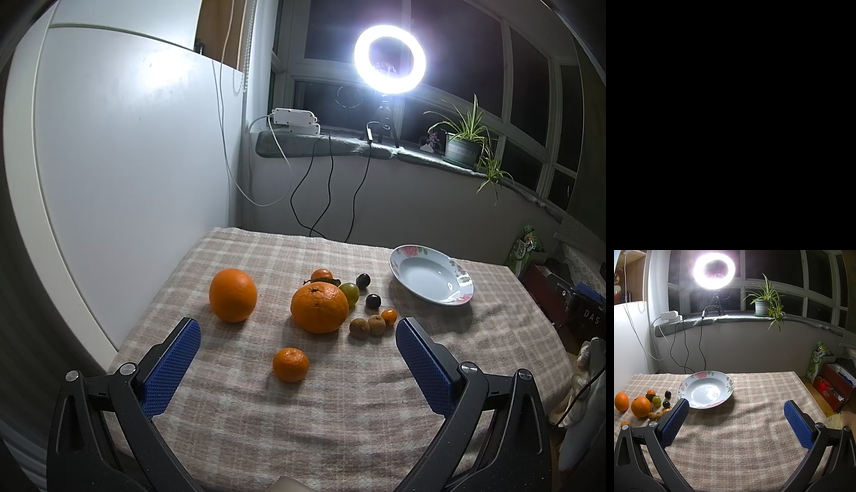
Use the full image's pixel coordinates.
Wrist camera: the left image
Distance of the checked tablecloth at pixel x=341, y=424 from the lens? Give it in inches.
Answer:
7.5
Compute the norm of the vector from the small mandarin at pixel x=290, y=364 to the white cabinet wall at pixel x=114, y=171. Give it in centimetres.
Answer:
31.4
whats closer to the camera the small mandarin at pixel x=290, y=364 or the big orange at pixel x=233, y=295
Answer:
small mandarin
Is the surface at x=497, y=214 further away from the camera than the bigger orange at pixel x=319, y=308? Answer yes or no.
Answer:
yes
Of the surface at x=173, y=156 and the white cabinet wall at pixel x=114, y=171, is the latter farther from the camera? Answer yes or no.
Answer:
no
